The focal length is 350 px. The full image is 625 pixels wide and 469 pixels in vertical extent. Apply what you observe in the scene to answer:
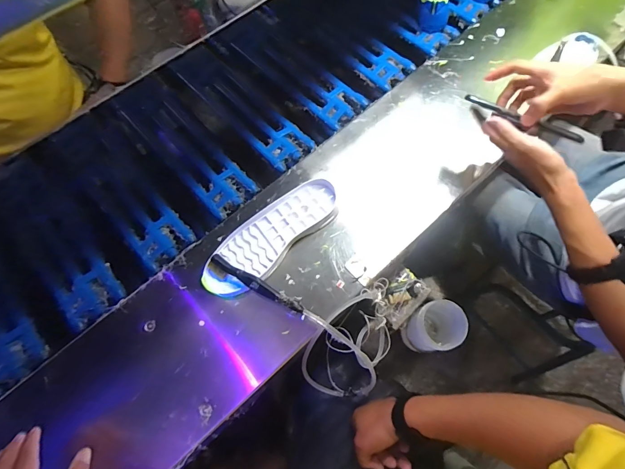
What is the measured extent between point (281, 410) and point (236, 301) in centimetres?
66.3

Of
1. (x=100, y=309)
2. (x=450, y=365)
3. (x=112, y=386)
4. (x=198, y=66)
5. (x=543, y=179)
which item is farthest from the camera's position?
(x=450, y=365)

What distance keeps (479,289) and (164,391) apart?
3.238 feet

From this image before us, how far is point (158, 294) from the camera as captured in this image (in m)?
0.56

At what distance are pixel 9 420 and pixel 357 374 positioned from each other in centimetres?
48.7

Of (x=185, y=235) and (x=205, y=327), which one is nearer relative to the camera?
(x=205, y=327)

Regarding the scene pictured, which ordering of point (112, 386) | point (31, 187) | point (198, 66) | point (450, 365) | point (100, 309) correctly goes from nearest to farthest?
point (112, 386), point (100, 309), point (31, 187), point (198, 66), point (450, 365)

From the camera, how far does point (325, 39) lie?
886 mm

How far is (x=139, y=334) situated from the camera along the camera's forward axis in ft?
1.76

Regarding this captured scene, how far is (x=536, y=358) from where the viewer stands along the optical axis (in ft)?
3.34

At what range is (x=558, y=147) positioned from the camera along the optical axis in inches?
28.82

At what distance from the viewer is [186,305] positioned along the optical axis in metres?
0.54

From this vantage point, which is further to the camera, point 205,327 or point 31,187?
point 31,187

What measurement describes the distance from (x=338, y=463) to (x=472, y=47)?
30.71 inches

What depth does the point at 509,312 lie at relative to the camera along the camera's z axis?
1.09 m

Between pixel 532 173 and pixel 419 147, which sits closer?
pixel 532 173

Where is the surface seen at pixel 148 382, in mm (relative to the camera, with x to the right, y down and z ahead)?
(-224, 204, 509)

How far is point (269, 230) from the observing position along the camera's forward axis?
22.18 inches

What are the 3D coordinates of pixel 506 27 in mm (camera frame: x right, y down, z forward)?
(394, -418, 670)

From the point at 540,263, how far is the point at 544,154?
30.1cm

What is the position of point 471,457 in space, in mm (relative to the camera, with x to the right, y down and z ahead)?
(468, 654, 985)

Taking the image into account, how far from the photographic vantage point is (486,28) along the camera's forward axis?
26.76 inches

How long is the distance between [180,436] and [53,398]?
0.19 meters
